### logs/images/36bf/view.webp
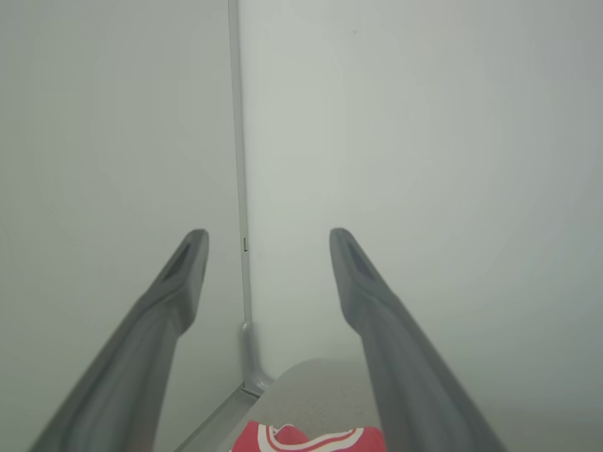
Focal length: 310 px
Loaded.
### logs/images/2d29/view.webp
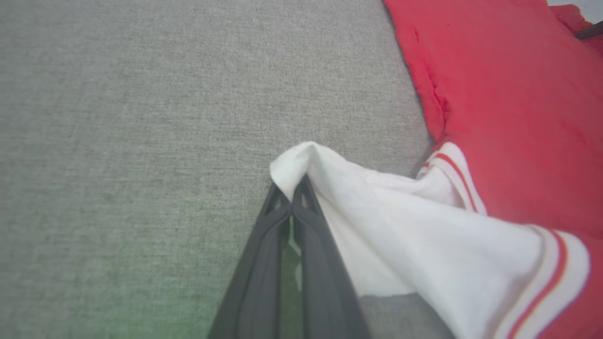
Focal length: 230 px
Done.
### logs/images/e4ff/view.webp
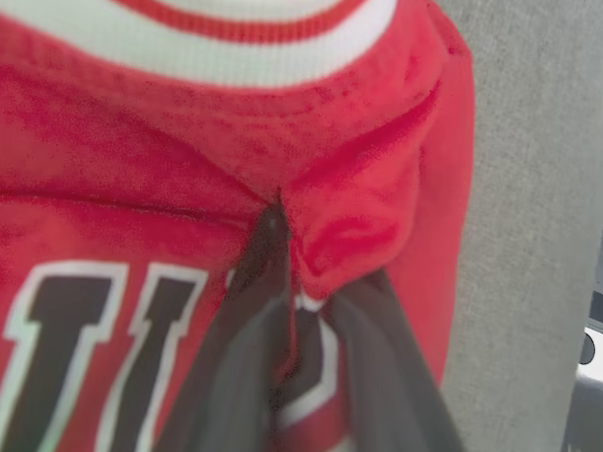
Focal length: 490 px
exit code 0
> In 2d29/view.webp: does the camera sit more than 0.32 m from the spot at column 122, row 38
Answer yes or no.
No.
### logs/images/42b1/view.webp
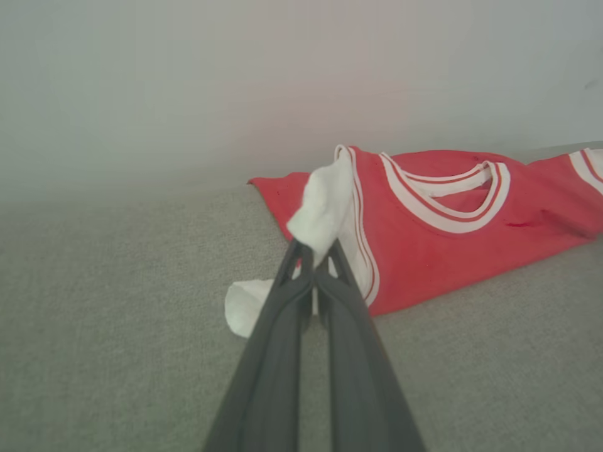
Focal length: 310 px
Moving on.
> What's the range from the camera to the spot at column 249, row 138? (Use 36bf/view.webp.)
About 0.712 m.
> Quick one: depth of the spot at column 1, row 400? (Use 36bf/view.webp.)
About 0.357 m.
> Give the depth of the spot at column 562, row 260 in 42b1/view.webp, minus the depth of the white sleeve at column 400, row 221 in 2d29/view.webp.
0.150 m.
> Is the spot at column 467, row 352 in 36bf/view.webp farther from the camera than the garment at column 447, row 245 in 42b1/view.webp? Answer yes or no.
Yes.
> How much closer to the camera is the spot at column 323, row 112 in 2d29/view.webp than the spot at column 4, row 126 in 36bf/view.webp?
0.204 m.
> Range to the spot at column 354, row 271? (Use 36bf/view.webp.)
About 0.083 m.
